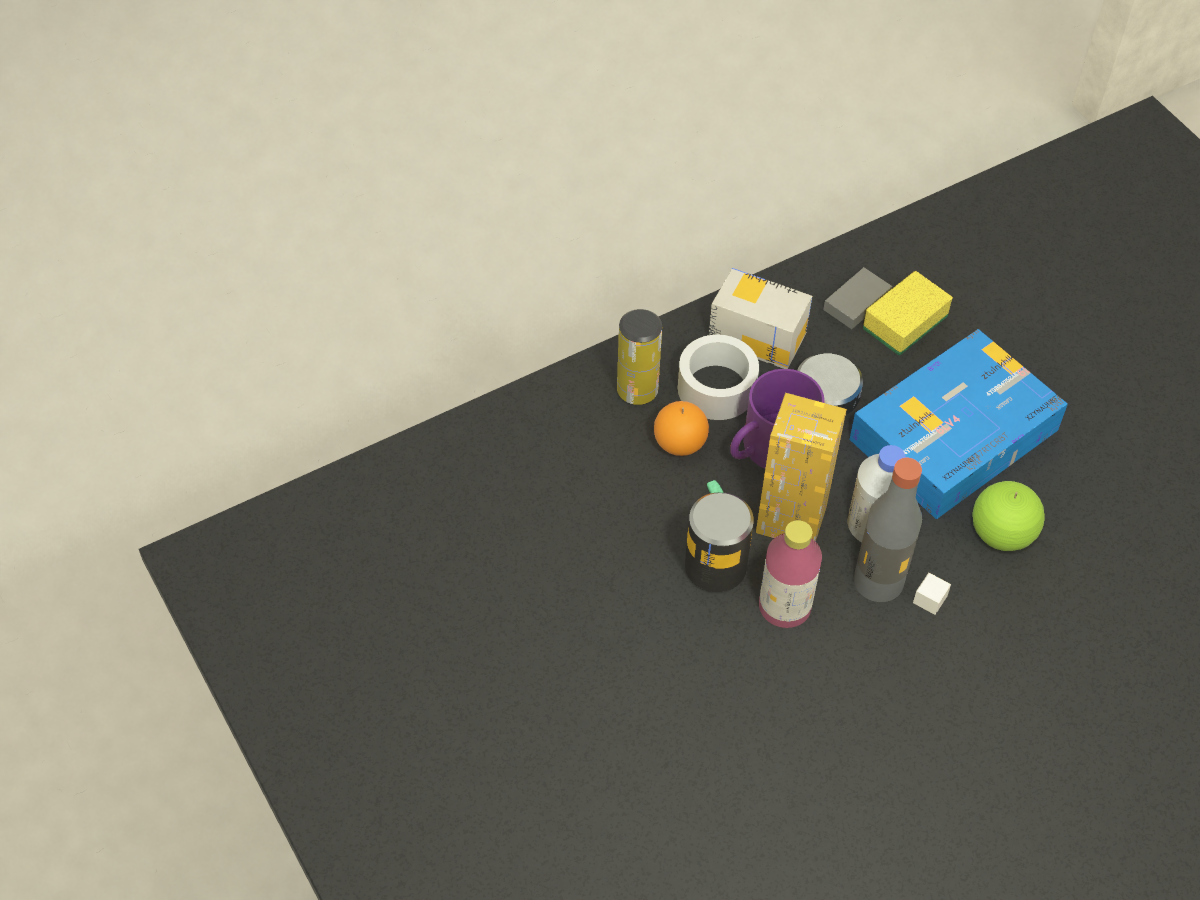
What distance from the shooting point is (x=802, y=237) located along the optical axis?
140.63 inches

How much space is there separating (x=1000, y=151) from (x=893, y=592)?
1.842 meters

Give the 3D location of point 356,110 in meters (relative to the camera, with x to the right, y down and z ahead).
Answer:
(-0.508, -0.709, 3.765)

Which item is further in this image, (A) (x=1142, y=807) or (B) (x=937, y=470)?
(B) (x=937, y=470)

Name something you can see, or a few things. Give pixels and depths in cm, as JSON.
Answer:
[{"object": "box", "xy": [761, 316], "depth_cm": 229.2}]

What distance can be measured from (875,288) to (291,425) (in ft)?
4.249

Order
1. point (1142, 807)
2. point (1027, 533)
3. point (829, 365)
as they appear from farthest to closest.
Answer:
1. point (829, 365)
2. point (1027, 533)
3. point (1142, 807)

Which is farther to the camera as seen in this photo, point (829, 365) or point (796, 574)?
point (829, 365)

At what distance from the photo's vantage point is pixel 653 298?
3.474 m

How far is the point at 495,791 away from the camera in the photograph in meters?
1.987

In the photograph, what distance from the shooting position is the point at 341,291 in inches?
136.76

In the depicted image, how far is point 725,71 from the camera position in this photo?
3850mm

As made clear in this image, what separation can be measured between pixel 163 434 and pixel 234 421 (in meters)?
0.128

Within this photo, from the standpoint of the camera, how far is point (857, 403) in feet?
7.541

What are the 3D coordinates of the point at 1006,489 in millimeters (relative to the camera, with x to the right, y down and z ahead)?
(482, 47, 2141)

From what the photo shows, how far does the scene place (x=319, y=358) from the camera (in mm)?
3376

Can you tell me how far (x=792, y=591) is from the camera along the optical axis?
2.047 metres

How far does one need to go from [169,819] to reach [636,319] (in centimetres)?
120.4
